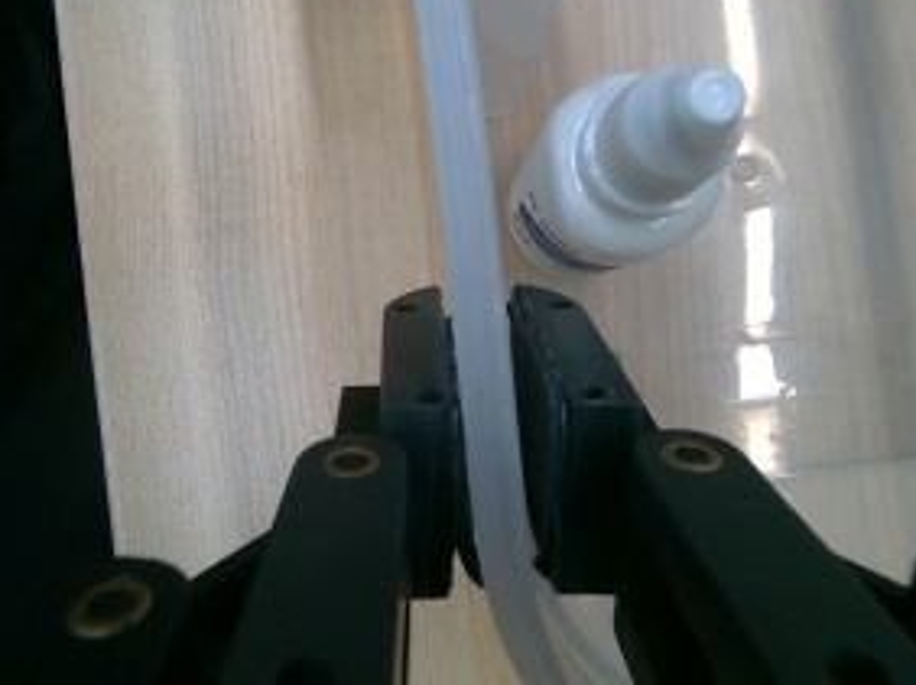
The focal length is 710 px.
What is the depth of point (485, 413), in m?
0.068
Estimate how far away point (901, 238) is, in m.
0.165
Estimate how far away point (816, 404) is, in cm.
16.5
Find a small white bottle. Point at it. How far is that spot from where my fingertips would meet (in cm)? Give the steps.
Where the fingertips would meet: pixel (473, 336), depth ≈ 11.2 cm
Small white bottle: pixel (618, 186), depth ≈ 10.0 cm
Forward = object depth - fingertip depth = 10.0 - 11.2 = -1.2 cm
Right of the fingertips ≈ 2.0 cm
Down from the fingertips ≈ -2.2 cm
Distance = sqrt(forward^2 + right^2 + down^2) = sqrt((-1.2)^2 + 2.0^2 + (-2.2)^2) = 3.2 cm
